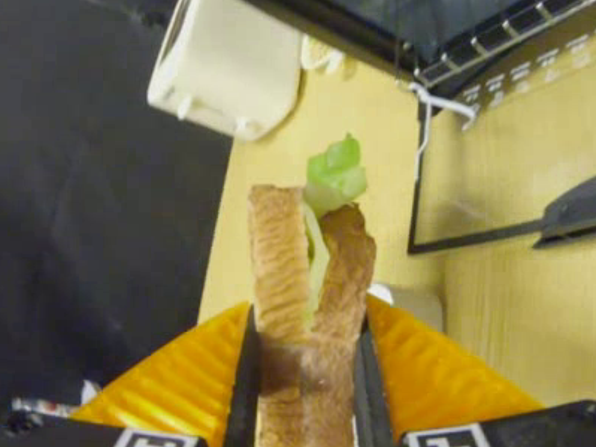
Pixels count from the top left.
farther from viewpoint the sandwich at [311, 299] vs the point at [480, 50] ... point at [480, 50]
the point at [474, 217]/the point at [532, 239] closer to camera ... point at [532, 239]
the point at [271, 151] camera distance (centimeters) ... 59.1
